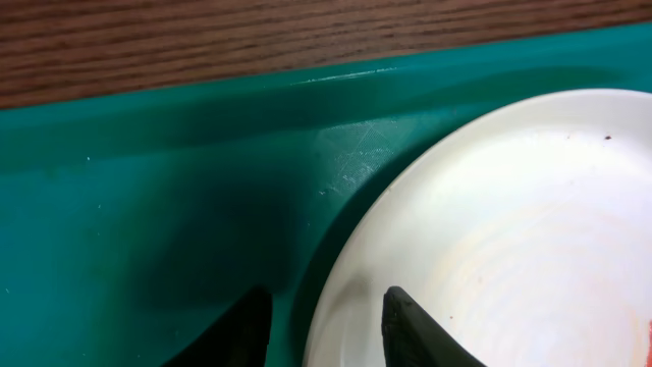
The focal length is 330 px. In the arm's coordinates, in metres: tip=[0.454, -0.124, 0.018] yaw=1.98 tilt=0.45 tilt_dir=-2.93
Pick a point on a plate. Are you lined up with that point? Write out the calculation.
Plate: at (505, 229)
Going straight down, the gripper lands at: (320, 284)
Error right in the image ≈ 0.068 m
Error up in the image ≈ 0.018 m
Image right, in the arm's axes = (cos(yaw), sin(yaw)) = (cos(1.98), sin(1.98)) = (-0.398, 0.917)
Image up, in the arm's axes = (-sin(yaw), cos(yaw)) = (-0.917, -0.398)
Move = error right * image right + error up * image up = 0.068 * (-0.398, 0.917) + 0.018 * (-0.917, -0.398) = (-0.044, 0.055) m
Goal = tip + move = (0.454, -0.124) + (-0.044, 0.055) = (0.410, -0.069) m
Distance to move = sqrt((-0.044)^2 + 0.055^2) = 0.070 m
Lined up (within 0.02 m)? 0.070 >= 0.02, so no
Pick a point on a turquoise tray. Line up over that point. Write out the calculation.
Turquoise tray: at (188, 193)
Going straight down, the gripper lands at: (320, 284)
Error right in the image ≈ -0.045 m
Error up in the image ≈ 0.030 m
Image right, in the arm's axes = (cos(yaw), sin(yaw)) = (cos(1.98), sin(1.98)) = (-0.398, 0.917)
Image up, in the arm's axes = (-sin(yaw), cos(yaw)) = (-0.917, -0.398)
Move = error right * image right + error up * image up = -0.045 * (-0.398, 0.917) + 0.030 * (-0.917, -0.398) = (-0.010, -0.053) m
Goal = tip + move = (0.454, -0.124) + (-0.010, -0.053) = (0.444, -0.177) m
Distance to move = sqrt((-0.010)^2 + (-0.053)^2) = 0.054 m
Lined up before the move (within 0.02 m)? 0.054 >= 0.02, so no
